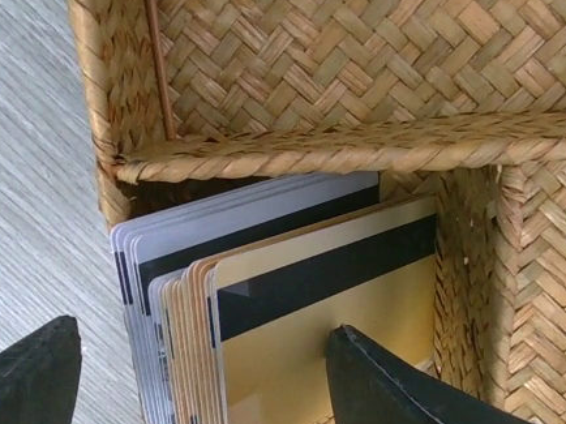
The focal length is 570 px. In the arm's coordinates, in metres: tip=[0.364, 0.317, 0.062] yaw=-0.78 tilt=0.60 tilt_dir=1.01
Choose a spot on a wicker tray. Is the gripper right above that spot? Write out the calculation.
Wicker tray: at (387, 43)
Going straight down, the gripper lands at: (201, 330)
Offset right in the picture ≈ 0.047 m
Offset up in the picture ≈ 0.073 m
Picture right, in the arm's axes = (cos(yaw), sin(yaw)) = (cos(-0.78), sin(-0.78)) = (0.711, -0.703)
Picture up, in the arm's axes = (-sin(yaw), cos(yaw)) = (0.703, 0.711)
Move = offset right × picture right + offset up × picture up = 0.047 × (0.711, -0.703) + 0.073 × (0.703, 0.711) = (0.085, 0.019) m
Target = tip + move = (0.364, 0.317) + (0.085, 0.019) = (0.449, 0.336) m
Length of the move = √(0.085² + 0.019²) = 0.087 m
Lined up (within 0.02 m)? 0.087 ≥ 0.02, so no
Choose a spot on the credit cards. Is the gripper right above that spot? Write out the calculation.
Credit cards: at (270, 317)
Going straight down, the gripper lands at: (201, 330)
Offset right in the picture ≈ 0.018 m
Offset up in the picture ≈ 0.008 m
Picture right, in the arm's axes = (cos(yaw), sin(yaw)) = (cos(-0.78), sin(-0.78)) = (0.711, -0.703)
Picture up, in the arm's axes = (-sin(yaw), cos(yaw)) = (0.703, 0.711)
Move = offset right × picture right + offset up × picture up = 0.018 × (0.711, -0.703) + 0.008 × (0.703, 0.711) = (0.018, -0.007) m
Target = tip + move = (0.364, 0.317) + (0.018, -0.007) = (0.382, 0.310) m
Length of the move = √(0.018² + (-0.007)²) = 0.019 m
Lined up (within 0.02 m)? 0.019 < 0.02, so yes
